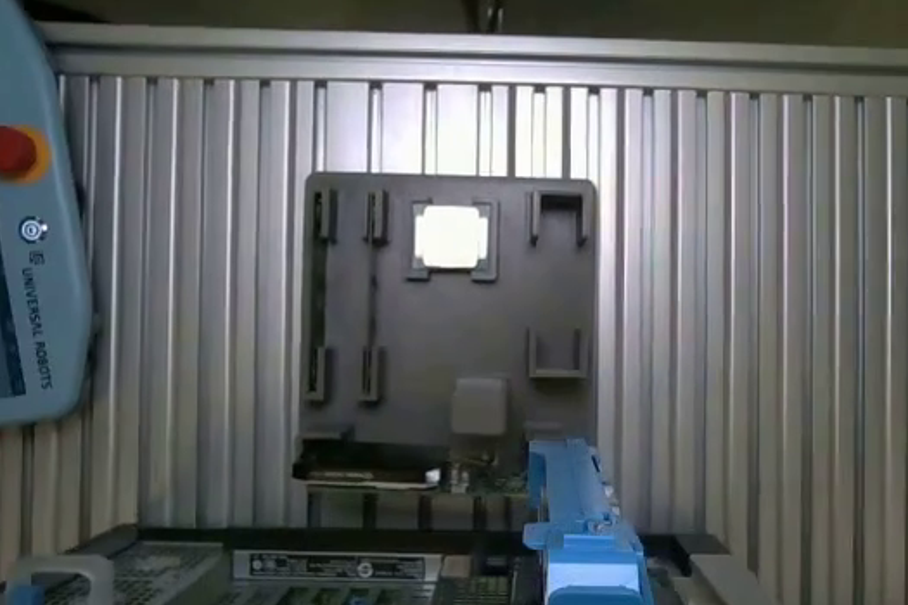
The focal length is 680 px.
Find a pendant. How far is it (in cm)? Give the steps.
Location: (18, 244)
Endpoints: (37, 35), (37, 420)
Apparent size = 420 − 35 = 385 px
Physical size ≈ 25.3 cm
Distance = focal length × physical size ÷ apparent size = 680 × 25.3 ÷ 385 = 44.7 cm
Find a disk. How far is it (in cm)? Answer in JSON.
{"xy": [580, 548], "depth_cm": 11.6}
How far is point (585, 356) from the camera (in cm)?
45.1
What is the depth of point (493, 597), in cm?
39.5
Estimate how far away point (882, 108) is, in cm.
50.7
